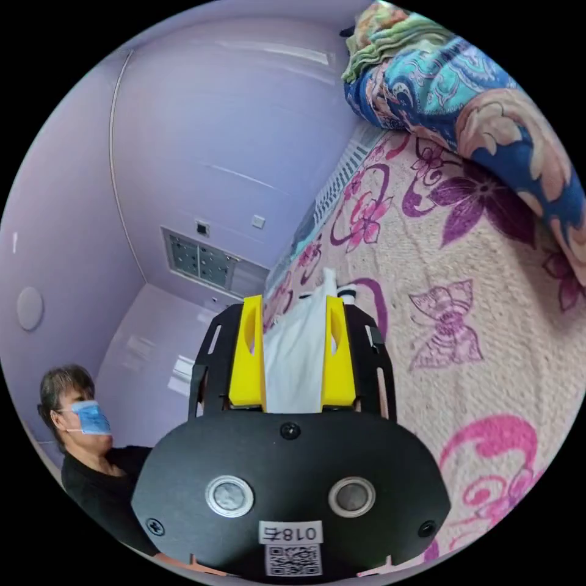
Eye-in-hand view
Between point (x=152, y=318) and point (x=413, y=270), what's the distance, in centimetres? Number only.
322.4

In the actual world, point (x=199, y=246) is how far from point (x=275, y=265), in centimetres? Number only.
86.3

Roughly how far is point (x=304, y=196) from point (x=298, y=296) in the actual scene, in centimetres? Number only.
85.5

How far away from the viewer does point (x=199, y=246) sit, in centimetres? Number only.
158.5

I'd like the distance from the camera to point (x=298, y=296). Use centimetres. Number only.
50.4

What's the depth of point (x=413, y=270) in this frame, in centimetres? Number only.
15.9

Guess how far point (x=293, y=210) is from the lens. Use centimetres. Number only.
113.2

What's the depth to point (x=304, y=196), in centimetres? Number only.
102.3

